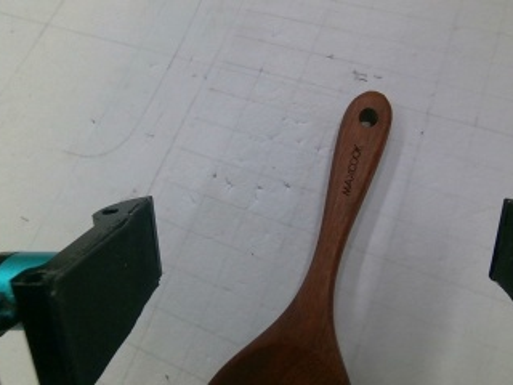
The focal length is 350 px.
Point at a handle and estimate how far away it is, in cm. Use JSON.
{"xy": [366, 119], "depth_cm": 17.6}
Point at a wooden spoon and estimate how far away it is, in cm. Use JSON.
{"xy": [290, 356], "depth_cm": 14.2}
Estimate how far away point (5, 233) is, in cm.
18.8
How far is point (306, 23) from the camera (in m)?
0.206
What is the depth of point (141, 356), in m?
0.160
